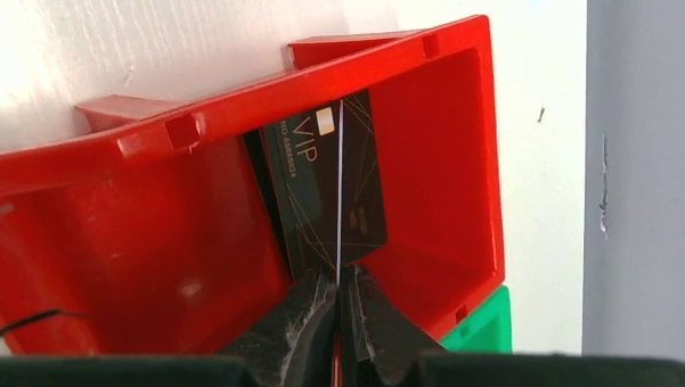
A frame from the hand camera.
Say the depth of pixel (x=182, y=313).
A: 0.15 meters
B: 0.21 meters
B
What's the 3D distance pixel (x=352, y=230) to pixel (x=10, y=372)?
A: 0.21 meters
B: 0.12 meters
A
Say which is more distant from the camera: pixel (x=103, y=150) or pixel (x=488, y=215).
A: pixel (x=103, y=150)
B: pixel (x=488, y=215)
B
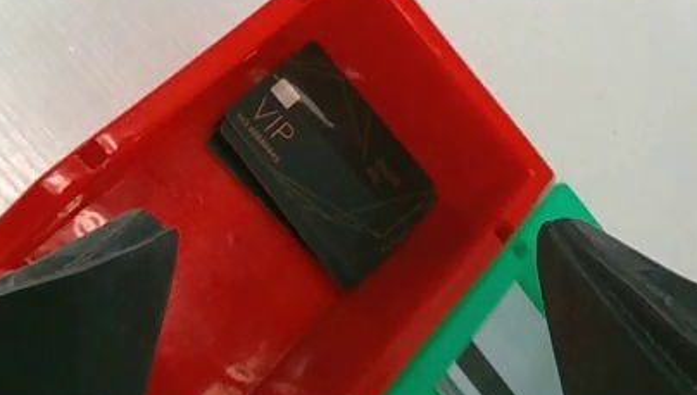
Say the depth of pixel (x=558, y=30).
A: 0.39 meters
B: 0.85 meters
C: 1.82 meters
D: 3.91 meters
A
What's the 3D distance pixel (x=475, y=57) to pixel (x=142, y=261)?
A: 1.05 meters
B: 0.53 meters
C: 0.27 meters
C
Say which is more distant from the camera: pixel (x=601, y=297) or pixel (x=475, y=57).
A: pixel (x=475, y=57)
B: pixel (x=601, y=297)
A
